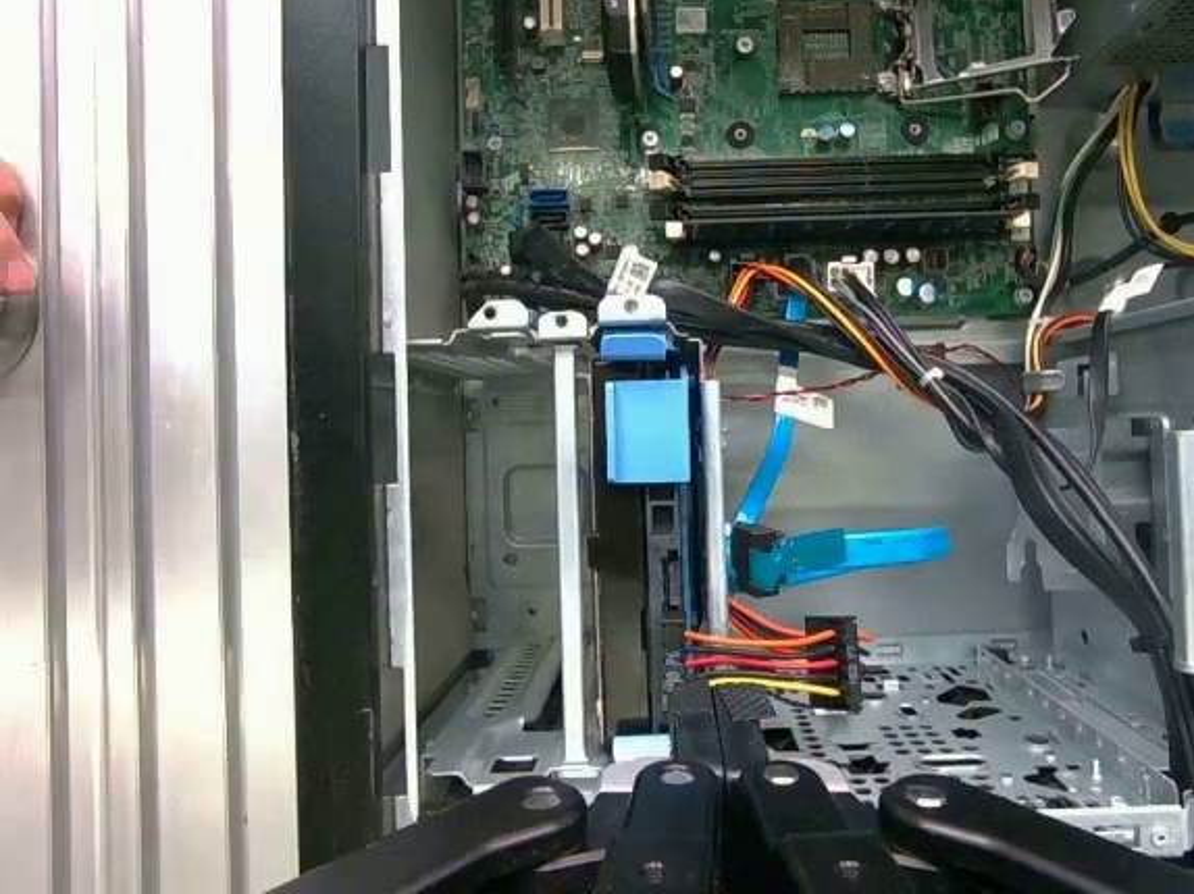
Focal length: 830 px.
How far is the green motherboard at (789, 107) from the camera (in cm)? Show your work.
Actual size ≈ 24.1 cm
Endpoints: (462, 107), (1026, 107)
Size in the image = 1026 − 462 = 564 px
Depth = focal length × actual size / size in the image = 830 × 24.1 / 564 = 35.5 cm
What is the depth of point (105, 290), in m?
0.374
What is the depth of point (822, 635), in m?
0.217
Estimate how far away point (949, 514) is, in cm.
36.7
